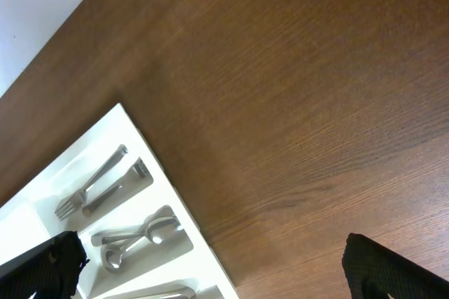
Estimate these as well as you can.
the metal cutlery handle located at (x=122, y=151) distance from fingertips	36.1 centimetres
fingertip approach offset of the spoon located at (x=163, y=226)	25.6 centimetres
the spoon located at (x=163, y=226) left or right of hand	left
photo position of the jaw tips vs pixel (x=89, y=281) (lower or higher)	higher
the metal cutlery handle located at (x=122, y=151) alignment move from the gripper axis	left: 14.0 centimetres, down: 11.6 centimetres
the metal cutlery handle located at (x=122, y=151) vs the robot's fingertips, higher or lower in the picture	higher
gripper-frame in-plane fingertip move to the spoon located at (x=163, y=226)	left: 7.3 centimetres, down: 21.4 centimetres
